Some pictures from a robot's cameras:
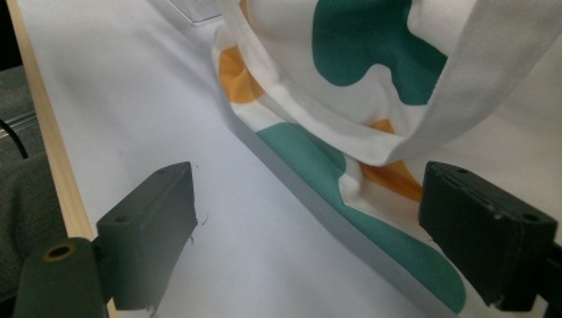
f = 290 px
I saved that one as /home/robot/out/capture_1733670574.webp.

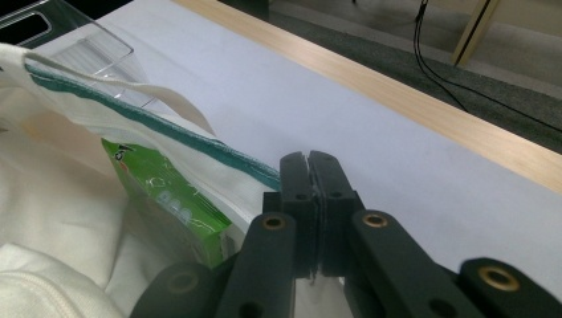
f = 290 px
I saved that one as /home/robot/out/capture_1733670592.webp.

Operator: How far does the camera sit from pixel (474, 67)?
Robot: 140.3 cm, roughly.
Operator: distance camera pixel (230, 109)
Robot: Its depth is about 38.9 cm.
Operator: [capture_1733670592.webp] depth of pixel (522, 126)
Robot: 119.2 cm.
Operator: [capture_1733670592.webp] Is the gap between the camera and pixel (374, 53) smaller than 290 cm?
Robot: Yes
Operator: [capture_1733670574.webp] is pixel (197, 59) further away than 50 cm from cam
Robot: No
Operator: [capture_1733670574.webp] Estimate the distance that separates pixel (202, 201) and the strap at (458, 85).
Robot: Roughly 17.1 cm in a straight line.
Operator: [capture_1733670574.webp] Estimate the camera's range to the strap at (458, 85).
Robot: 10.0 cm, roughly.
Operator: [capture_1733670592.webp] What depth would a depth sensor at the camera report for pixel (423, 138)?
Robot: The camera is 33.7 cm from pixel (423, 138).
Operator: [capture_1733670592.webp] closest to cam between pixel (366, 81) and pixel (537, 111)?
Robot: Pixel (366, 81), it seems.
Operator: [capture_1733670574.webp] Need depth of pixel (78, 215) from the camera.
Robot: 20.4 cm from the camera.
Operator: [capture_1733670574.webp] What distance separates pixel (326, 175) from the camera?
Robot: Close to 19.5 cm.
